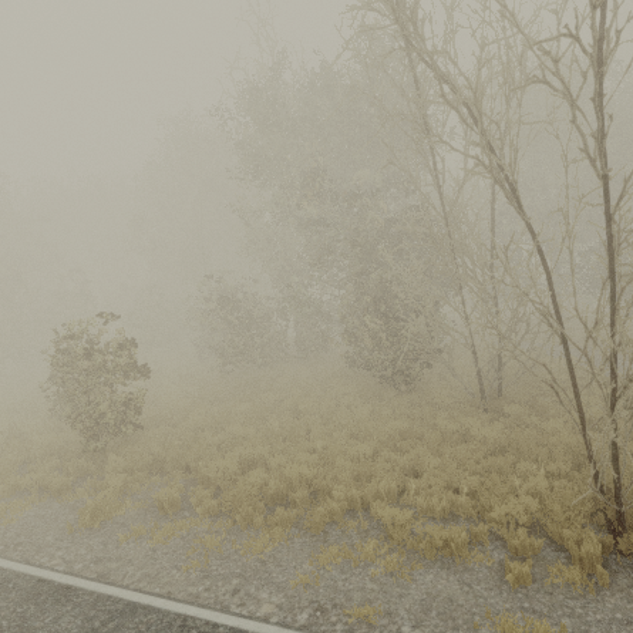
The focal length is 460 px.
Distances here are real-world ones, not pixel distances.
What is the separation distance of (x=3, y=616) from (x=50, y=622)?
75 centimetres

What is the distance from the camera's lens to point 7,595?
6.50 metres

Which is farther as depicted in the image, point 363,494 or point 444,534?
point 363,494

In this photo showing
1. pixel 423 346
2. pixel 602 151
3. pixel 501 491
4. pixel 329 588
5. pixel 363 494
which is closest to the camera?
pixel 602 151

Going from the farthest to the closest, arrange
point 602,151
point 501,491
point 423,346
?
point 423,346 → point 501,491 → point 602,151

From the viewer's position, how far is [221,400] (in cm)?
1747

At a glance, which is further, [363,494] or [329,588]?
[363,494]

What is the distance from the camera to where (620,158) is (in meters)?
24.4

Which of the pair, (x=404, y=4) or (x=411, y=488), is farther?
(x=411, y=488)

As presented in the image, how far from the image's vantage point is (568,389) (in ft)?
43.5

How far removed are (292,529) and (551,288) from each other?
586 centimetres

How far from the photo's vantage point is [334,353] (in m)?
23.3

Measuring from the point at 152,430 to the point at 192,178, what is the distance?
24.1m

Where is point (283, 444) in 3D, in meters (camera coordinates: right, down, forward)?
(-0.81, 3.24, 11.45)

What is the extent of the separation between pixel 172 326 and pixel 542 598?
1123 inches

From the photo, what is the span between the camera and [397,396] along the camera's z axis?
14411 mm

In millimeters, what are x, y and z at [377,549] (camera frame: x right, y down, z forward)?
(930, 3533, 6798)

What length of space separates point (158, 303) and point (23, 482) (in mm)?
20715

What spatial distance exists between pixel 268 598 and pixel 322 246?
560 inches

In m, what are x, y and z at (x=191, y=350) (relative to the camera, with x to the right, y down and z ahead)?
(-8.57, 2.39, 31.53)

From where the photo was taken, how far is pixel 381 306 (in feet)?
52.6

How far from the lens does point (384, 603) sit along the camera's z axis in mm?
5800

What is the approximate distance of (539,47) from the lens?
6171mm
